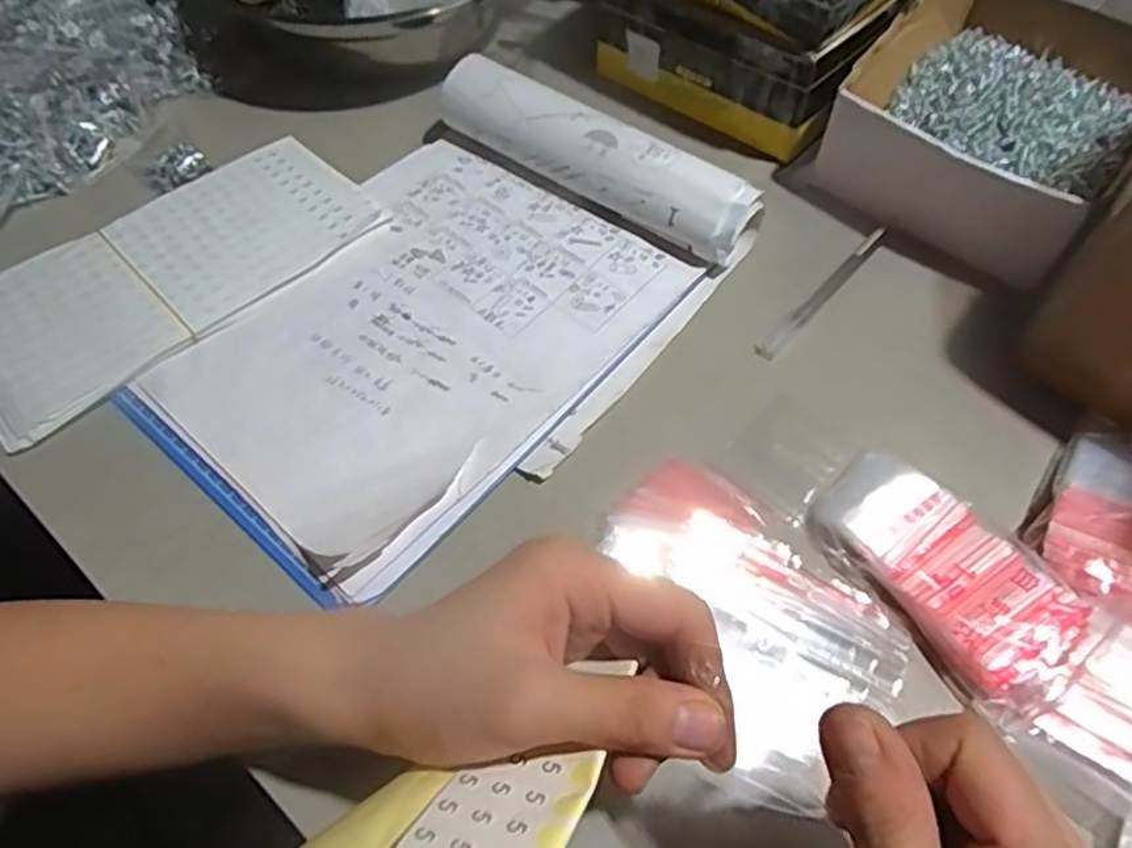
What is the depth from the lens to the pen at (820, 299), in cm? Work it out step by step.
Edges: (761, 356), (887, 230)
Actual span across the line of sight ~ 10.6 cm
Apparent span = sqrt((887 - 761)**2 + (356 - 230)**2) = 178 px
Focal length ~ 760 px
Depth = focal length * actual span / apparent span = 760 * 10.6 / 178 = 45.3 cm
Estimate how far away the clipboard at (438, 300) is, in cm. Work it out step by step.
Edges: (244, 529), (647, 134)
Actual span across the line of sight ~ 31.6 cm
Apparent span = sqrt((647 - 244)**2 + (529 - 134)**2) = 564 px
Depth = focal length * actual span / apparent span = 760 * 31.6 / 564 = 42.6 cm
